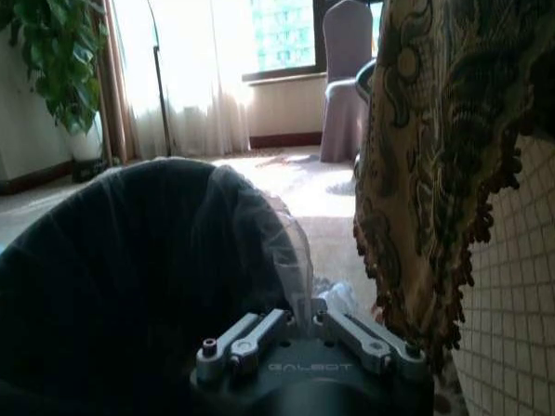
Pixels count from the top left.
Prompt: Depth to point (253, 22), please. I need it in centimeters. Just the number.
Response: 288.8

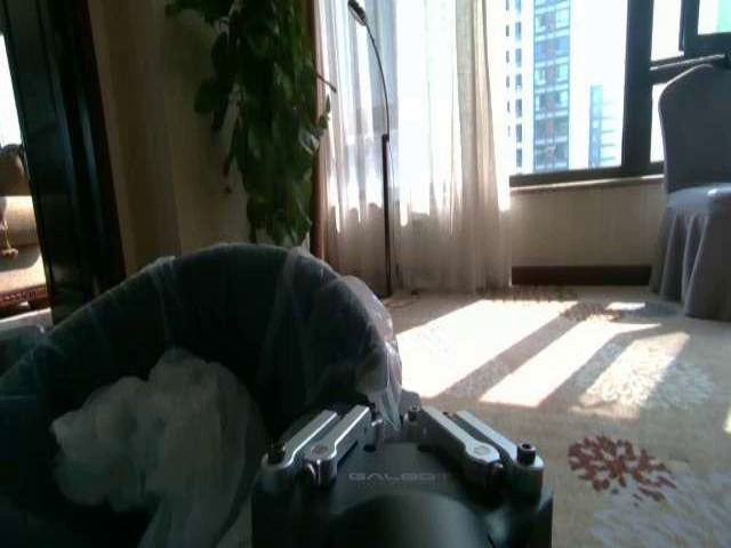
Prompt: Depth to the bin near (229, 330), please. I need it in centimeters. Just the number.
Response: 25.1

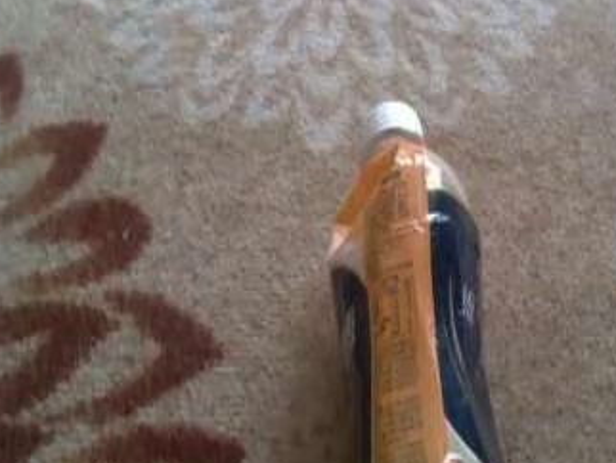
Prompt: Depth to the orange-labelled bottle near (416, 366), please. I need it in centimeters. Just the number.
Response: 19.1

